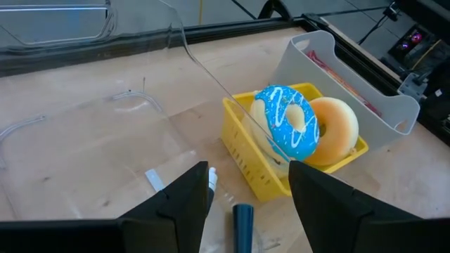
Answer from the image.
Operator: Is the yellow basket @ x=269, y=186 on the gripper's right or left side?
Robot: Right.
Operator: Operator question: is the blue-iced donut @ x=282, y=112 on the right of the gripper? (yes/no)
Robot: Yes.
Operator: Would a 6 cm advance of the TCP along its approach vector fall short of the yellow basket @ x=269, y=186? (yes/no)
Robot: Yes.
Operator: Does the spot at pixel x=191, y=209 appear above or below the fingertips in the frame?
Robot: Below.
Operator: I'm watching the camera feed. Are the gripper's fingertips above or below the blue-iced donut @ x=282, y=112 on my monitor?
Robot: Below.
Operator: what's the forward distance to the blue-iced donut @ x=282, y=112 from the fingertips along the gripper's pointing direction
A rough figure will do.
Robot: 11 cm.
